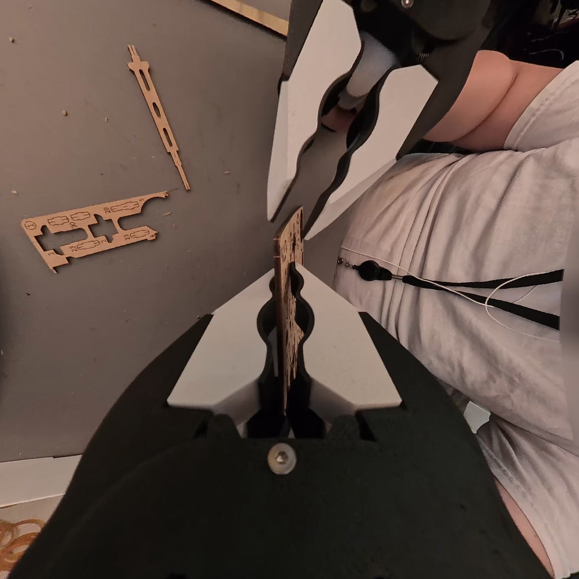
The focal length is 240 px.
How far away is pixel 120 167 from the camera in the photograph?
0.161 m

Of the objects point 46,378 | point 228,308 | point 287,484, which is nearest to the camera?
point 287,484

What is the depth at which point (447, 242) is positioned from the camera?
1.065ft

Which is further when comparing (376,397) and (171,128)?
(171,128)

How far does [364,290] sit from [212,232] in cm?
27.0

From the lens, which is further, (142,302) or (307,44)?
(142,302)

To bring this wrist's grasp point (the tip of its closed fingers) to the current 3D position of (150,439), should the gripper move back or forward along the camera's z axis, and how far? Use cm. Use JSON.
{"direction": "back", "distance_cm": 9.6}

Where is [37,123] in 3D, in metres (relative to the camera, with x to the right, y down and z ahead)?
(-0.141, -0.093, 0.136)

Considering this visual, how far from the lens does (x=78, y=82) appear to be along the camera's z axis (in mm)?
139

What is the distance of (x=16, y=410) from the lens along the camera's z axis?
171mm

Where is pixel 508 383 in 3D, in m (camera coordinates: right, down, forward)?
(0.260, 0.111, 0.288)

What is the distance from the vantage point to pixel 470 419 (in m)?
1.319

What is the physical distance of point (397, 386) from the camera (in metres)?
0.068

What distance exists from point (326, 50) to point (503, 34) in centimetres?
208.3

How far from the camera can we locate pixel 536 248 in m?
0.271

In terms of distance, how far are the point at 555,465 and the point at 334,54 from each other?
16.19 inches

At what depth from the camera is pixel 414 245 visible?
347 mm

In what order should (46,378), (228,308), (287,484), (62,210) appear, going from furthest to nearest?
(46,378)
(62,210)
(228,308)
(287,484)

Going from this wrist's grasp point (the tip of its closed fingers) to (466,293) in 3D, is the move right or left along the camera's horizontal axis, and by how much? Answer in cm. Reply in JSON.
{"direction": "right", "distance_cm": 22.5}

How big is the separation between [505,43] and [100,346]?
2.235 meters

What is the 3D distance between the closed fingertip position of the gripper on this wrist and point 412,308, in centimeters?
28.1

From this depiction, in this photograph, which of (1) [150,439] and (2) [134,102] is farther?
(2) [134,102]

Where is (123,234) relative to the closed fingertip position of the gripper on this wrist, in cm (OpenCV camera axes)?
(-11.6, -2.5, 1.8)

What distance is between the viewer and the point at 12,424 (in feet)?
0.566

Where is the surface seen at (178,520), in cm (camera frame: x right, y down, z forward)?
(-1.9, 4.0, 4.2)

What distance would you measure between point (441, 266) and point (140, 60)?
1.193ft

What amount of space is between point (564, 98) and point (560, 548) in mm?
452
